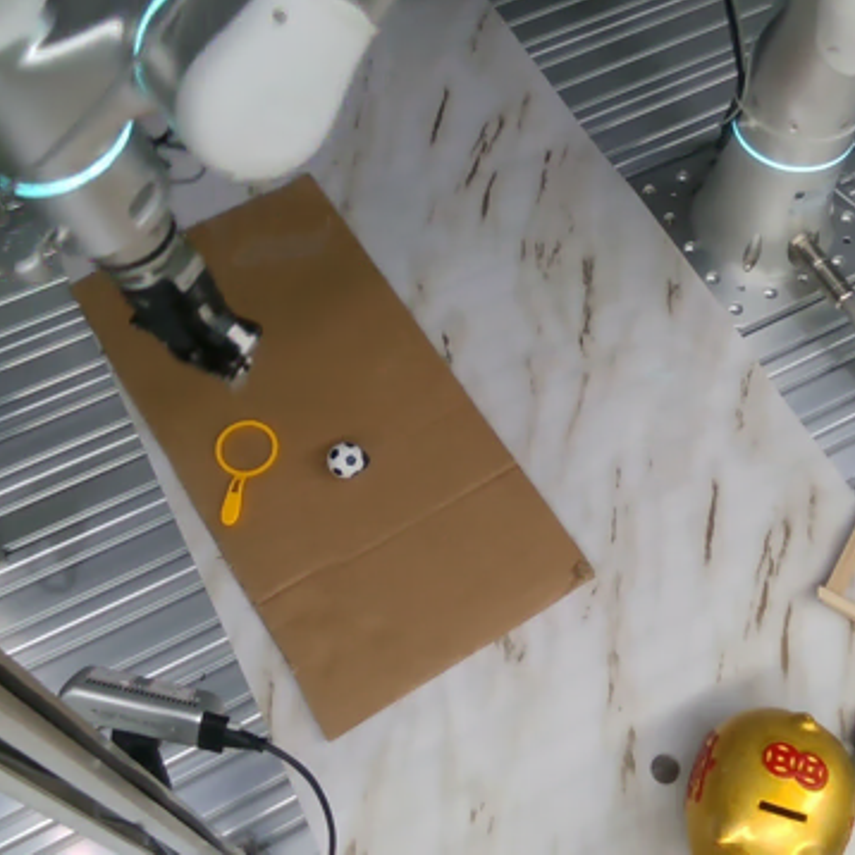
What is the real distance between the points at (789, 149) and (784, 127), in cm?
2.6
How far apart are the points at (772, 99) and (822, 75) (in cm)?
6.0
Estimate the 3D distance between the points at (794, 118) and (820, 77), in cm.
5.4
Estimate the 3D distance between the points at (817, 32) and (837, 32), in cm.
1.8
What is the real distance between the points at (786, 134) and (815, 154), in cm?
3.8
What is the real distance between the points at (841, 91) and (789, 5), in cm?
9.4
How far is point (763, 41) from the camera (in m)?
1.007
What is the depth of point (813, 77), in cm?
97.5
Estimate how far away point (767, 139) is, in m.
1.058
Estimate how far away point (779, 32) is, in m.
0.974
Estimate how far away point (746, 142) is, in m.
1.083
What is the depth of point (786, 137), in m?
1.043
